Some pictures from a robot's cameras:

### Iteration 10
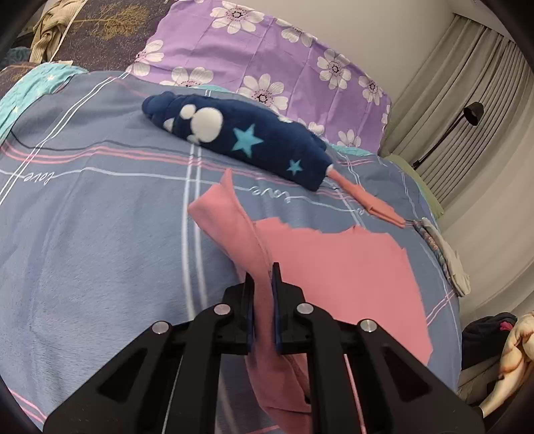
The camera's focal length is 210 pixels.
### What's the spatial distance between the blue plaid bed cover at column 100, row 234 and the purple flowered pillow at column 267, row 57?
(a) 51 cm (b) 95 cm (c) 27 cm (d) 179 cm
(b)


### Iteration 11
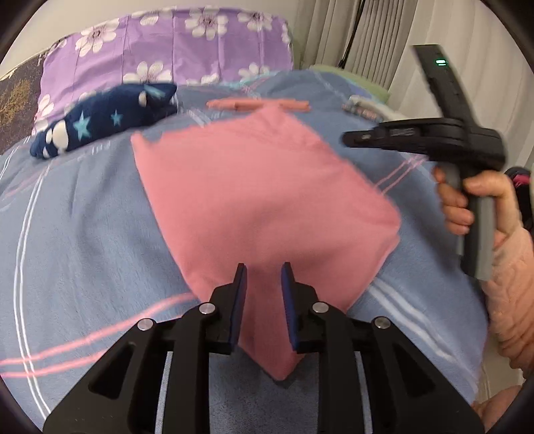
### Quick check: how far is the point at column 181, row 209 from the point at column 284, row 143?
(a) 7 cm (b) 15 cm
(b)

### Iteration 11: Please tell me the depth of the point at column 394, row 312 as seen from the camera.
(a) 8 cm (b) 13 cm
(b)

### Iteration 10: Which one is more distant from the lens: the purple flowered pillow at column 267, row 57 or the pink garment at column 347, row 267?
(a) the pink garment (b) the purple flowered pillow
(b)

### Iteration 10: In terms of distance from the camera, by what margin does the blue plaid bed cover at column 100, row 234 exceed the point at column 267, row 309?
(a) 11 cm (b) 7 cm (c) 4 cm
(c)

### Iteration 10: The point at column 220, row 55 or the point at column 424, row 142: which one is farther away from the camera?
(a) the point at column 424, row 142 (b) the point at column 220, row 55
(a)

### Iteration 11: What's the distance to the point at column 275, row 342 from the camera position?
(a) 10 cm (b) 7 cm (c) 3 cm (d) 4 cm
(a)

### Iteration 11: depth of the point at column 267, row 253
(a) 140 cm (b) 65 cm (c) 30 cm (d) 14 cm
(d)

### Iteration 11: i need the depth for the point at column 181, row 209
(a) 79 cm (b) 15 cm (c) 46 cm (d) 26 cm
(b)

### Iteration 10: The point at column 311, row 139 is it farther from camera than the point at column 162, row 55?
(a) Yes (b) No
(b)

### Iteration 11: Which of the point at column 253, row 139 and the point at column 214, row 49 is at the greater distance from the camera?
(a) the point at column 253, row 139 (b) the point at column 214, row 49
(b)

